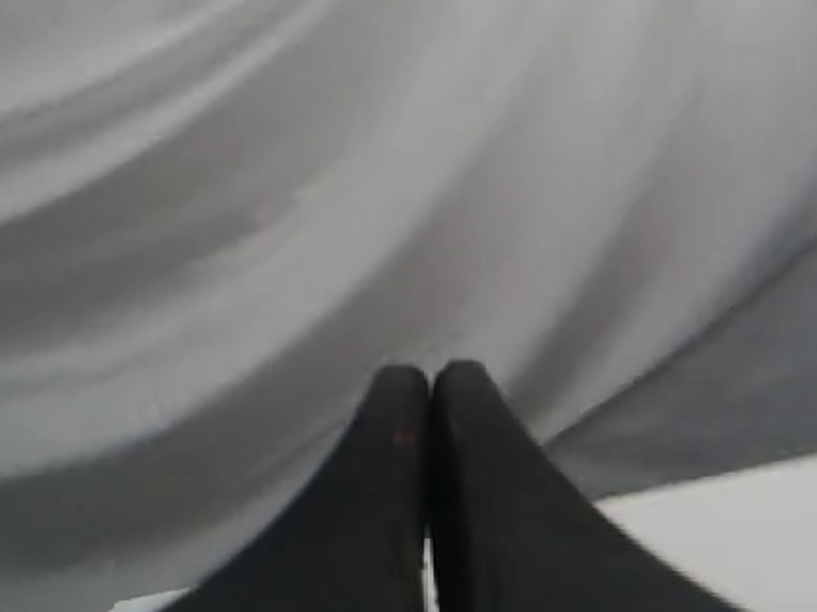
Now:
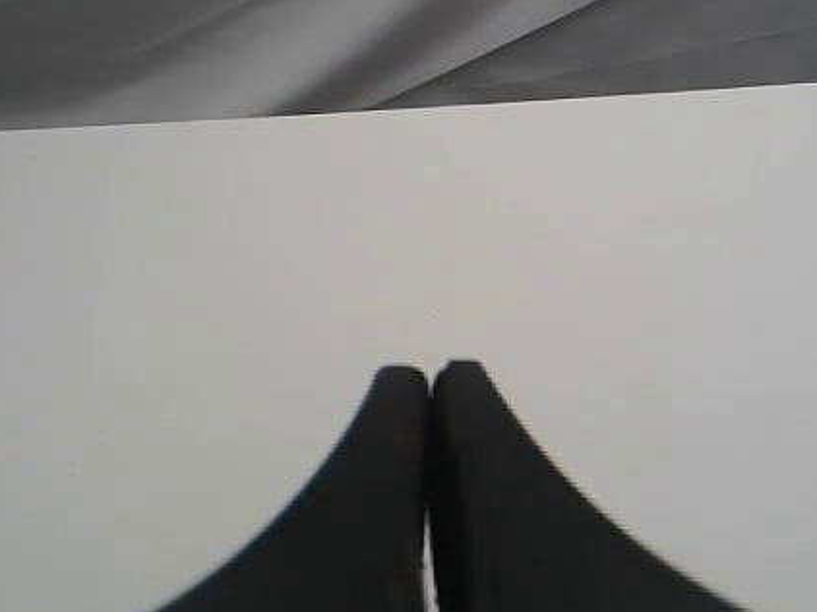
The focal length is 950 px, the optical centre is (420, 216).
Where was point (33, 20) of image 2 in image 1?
[175, 454]
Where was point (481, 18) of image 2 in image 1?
[578, 372]
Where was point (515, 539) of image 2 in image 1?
on the gripper
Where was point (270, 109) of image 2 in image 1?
hidden
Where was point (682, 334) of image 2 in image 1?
out of view
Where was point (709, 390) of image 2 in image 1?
out of view
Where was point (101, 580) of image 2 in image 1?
out of view
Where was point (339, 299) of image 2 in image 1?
out of view
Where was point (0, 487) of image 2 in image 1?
out of view
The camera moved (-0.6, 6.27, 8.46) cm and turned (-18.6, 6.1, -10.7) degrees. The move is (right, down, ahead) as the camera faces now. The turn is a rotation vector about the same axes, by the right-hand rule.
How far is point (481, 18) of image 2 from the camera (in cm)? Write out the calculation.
Same point in image 1: (578, 372)
Lens distortion: small
Without the rotation = (578, 372) rotated by (18.6, -6.1, 10.7) degrees = (472, 79)
Parallax in y = 79 - 18 = 61 px
Pixels from centre = 79 - 216 = -137 px
Depth = (focal length * move down - pixels from centre * move ahead) / parallax = (950 * 6.27 - (-137) * 8.46) / 61 = (5956.5 - (-1159.02)) / 61 = 7115.52 / 61 = 116.6 cm
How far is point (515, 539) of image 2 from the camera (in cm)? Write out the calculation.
Same point in image 1: it moves with the camera, so can't triangulate
Depth by eye: about 7.6 cm
